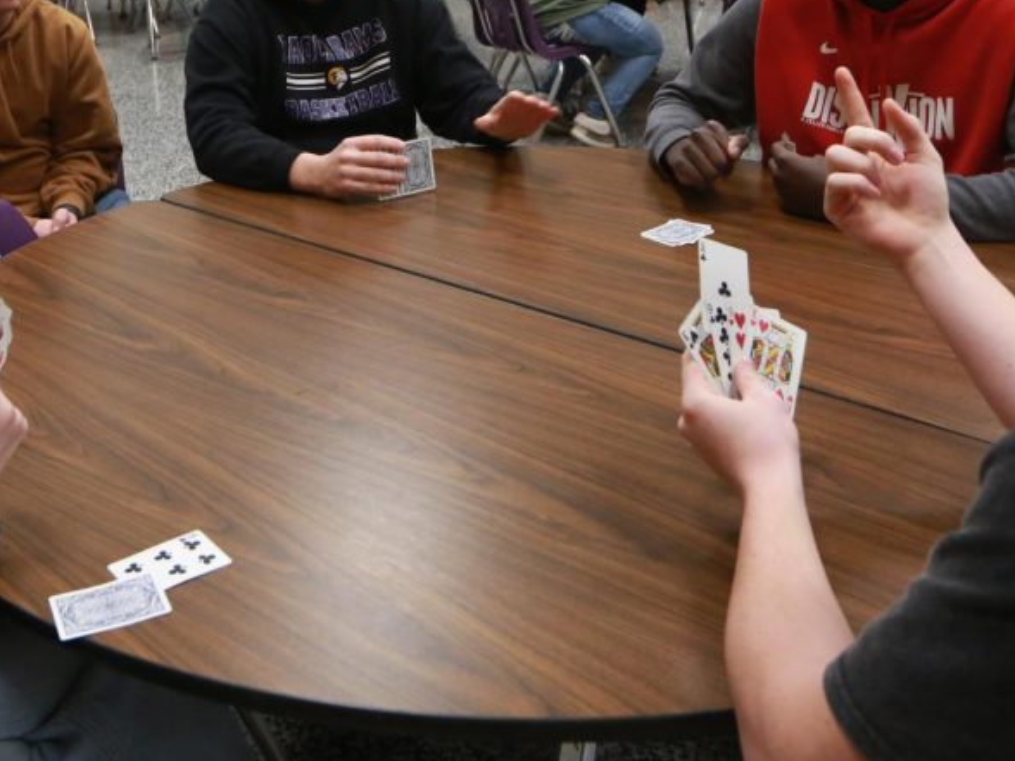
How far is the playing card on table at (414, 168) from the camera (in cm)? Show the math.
Edge pixels: (409, 140), (409, 197)
Physical size: about 10.3 cm
Size in pixels = 197 - 140 = 57 px
Focal length: about 1270 px
Depth = focal length * physical size / size in pixels = 1270 * 10.3 / 57 = 229.5 cm
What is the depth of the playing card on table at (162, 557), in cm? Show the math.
Edge pixels: (114, 579), (213, 539)
Physical size: about 9.8 cm
Size in pixels = sqrt((213 - 114)^2 + (579 - 539)^2) = 107 px
Depth = focal length * physical size / size in pixels = 1270 * 9.8 / 107 = 116.3 cm
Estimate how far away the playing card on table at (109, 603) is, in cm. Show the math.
Edge pixels: (51, 622), (166, 591)
Physical size: about 10.4 cm
Size in pixels = sqrt((166 - 51)^2 + (622 - 591)^2) = 119 px
Depth = focal length * physical size / size in pixels = 1270 * 10.4 / 119 = 111.0 cm
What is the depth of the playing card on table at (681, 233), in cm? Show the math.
Edge pixels: (640, 236), (714, 230)
Physical size: about 11.7 cm
Size in pixels = sqrt((714 - 640)^2 + (236 - 230)^2) = 74 px
Depth = focal length * physical size / size in pixels = 1270 * 11.7 / 74 = 200.8 cm
